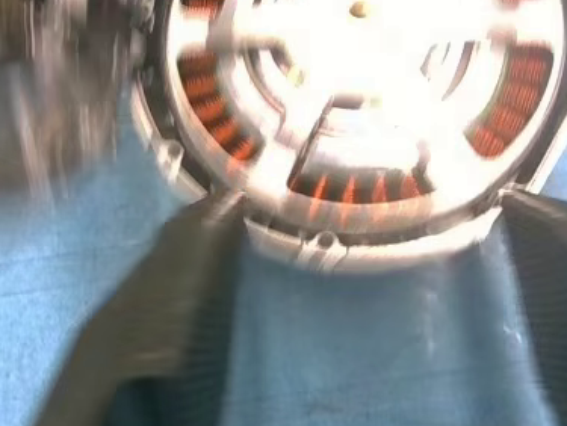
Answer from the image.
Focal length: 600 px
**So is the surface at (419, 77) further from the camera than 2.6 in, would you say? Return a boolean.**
true

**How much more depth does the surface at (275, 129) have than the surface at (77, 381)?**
Roughly 2.1 in farther from the camera.

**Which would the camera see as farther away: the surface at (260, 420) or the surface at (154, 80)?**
The more distant is the surface at (260, 420).

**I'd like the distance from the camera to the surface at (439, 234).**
Roughly 4.4 in from the viewpoint.

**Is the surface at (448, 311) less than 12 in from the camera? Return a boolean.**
true

